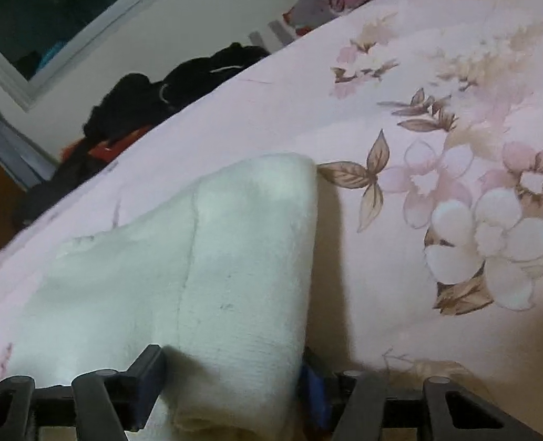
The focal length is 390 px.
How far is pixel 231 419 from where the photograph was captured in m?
0.102

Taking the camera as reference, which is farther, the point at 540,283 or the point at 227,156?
the point at 227,156

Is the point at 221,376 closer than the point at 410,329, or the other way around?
the point at 221,376

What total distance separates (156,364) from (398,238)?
0.117 m

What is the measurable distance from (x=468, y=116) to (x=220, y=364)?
0.179 m

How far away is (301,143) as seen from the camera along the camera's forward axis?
0.849ft

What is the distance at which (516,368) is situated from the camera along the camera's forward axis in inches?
4.23

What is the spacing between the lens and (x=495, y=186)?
15.7 centimetres

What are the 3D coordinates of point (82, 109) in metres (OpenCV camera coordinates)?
(-0.942, -0.589, 1.772)

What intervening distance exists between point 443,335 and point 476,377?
22 millimetres

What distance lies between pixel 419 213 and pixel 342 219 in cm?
4.1

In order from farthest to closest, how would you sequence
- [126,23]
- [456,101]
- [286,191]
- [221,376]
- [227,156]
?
[126,23], [227,156], [456,101], [286,191], [221,376]

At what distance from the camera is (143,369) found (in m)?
0.100

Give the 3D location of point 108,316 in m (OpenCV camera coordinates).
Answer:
(-0.074, 0.043, 0.164)

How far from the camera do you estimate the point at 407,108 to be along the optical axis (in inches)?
8.81

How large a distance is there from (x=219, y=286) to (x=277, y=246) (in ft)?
0.087

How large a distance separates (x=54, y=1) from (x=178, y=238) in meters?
1.959

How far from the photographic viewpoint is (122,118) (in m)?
1.288

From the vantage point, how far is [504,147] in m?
0.166

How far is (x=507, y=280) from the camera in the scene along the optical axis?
0.129 metres

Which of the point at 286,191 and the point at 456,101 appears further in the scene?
the point at 456,101

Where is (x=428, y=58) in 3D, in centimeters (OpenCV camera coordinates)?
(11.4, -11.8, 24.8)

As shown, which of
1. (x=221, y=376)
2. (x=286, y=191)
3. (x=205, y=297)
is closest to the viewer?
(x=221, y=376)
